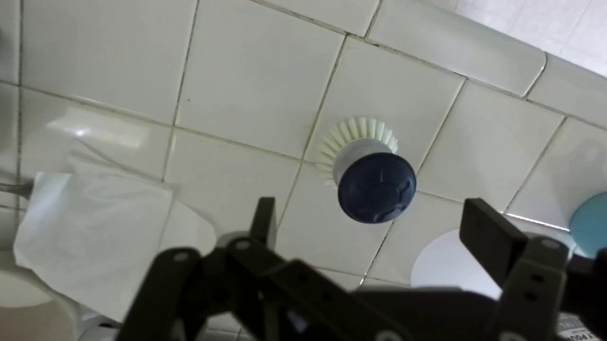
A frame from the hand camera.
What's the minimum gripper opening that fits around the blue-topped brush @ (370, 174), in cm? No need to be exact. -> 5
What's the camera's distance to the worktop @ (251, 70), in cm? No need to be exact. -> 27
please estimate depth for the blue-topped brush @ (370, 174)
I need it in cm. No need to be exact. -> 24
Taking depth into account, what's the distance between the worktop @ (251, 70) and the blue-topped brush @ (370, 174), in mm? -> 123
